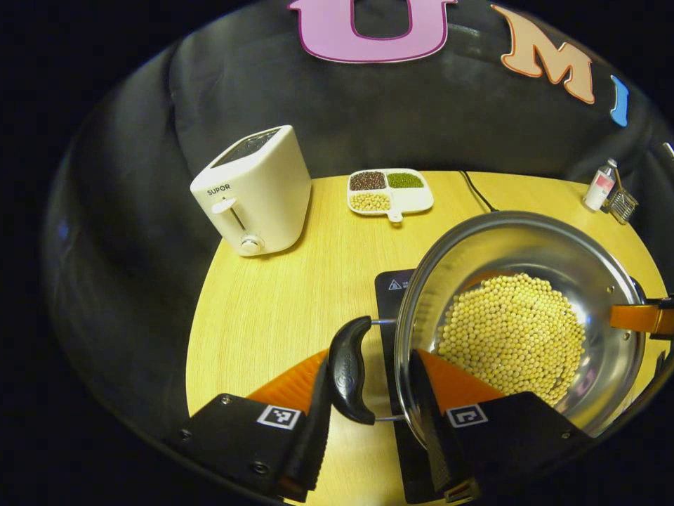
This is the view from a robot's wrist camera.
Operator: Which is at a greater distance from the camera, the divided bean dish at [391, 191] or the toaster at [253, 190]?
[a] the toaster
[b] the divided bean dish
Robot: [b]
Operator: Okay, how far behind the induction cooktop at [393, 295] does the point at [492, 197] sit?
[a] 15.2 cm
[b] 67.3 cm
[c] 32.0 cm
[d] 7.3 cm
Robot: [a]
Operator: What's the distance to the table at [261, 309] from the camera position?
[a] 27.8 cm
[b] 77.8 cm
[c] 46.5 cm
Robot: [a]
